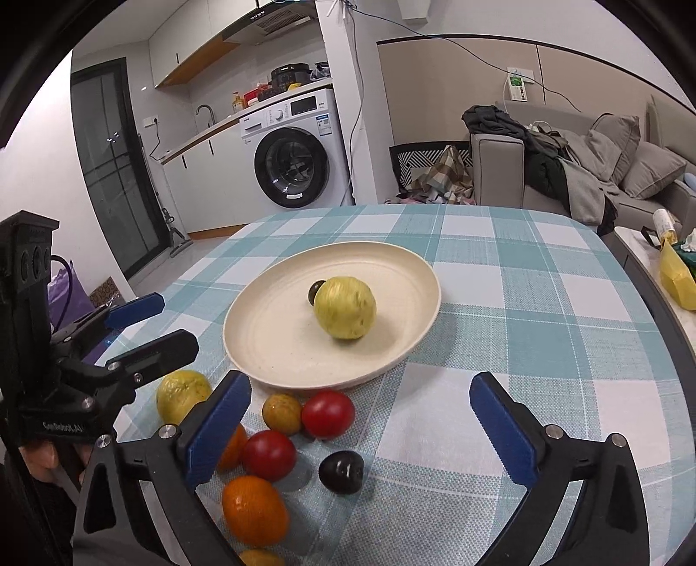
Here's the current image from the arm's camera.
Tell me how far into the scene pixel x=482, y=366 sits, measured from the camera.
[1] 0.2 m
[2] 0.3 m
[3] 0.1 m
1
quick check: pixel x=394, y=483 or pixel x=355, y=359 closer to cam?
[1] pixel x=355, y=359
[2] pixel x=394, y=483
2
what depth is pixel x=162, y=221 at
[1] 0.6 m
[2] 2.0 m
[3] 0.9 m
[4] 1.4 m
2
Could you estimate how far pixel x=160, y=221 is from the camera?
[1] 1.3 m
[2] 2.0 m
2
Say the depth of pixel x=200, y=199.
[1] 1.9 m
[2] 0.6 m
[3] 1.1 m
1
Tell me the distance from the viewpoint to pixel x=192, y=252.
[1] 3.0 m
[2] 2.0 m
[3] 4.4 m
2
